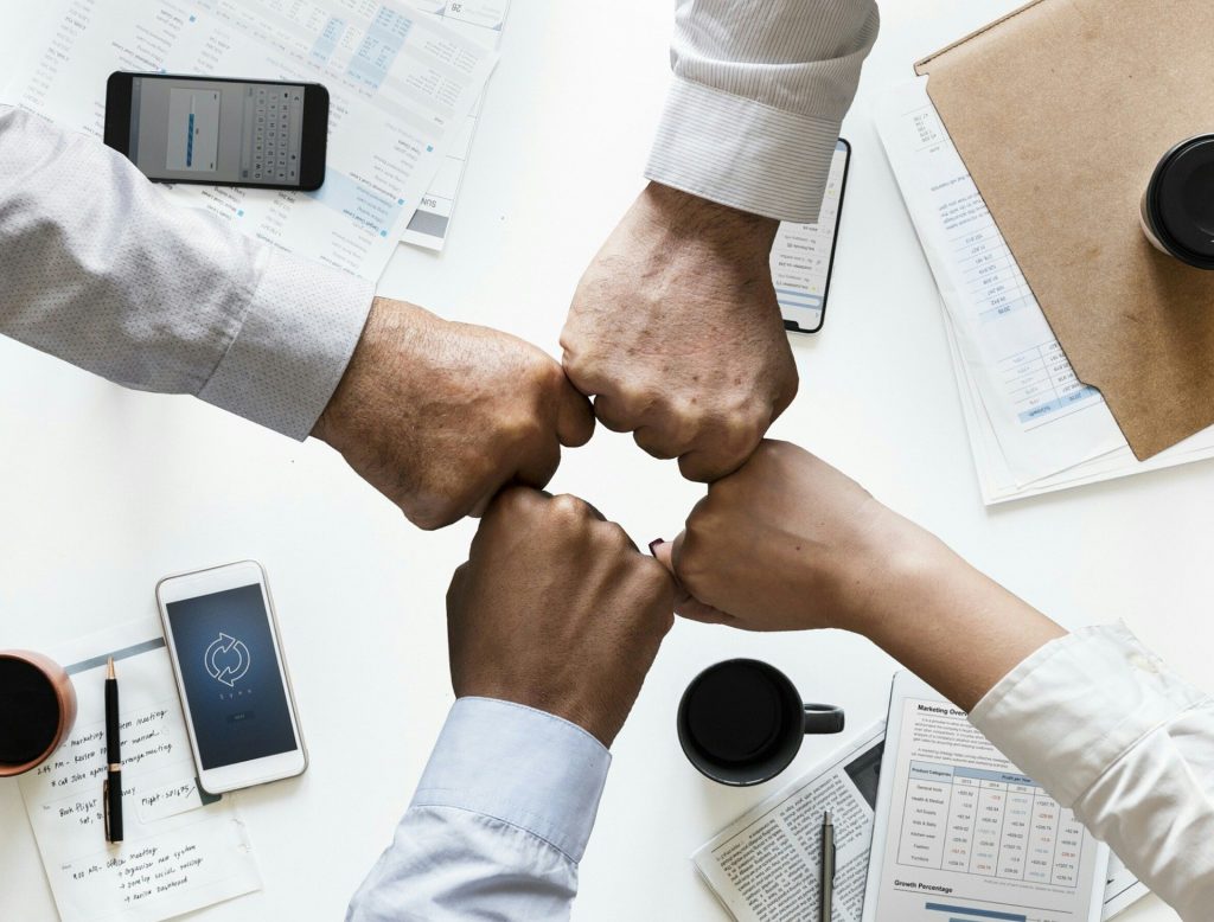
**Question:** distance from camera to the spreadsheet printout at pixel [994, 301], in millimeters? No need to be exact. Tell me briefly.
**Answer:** Maybe 1115 millimetres.

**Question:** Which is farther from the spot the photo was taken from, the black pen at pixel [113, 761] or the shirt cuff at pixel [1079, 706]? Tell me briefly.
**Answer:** Probably the black pen.

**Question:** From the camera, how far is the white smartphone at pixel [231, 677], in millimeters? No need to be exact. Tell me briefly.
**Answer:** 1086 millimetres, roughly.

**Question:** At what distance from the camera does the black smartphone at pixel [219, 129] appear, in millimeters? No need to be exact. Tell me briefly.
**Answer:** About 1115 millimetres.

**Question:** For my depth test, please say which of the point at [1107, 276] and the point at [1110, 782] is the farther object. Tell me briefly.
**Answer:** Farther: the point at [1107, 276]

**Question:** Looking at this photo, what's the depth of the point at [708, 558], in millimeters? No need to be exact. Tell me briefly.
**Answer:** Estimated at 1001 millimetres.

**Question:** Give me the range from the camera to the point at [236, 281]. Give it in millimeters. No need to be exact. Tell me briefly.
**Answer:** Approximately 931 millimetres.

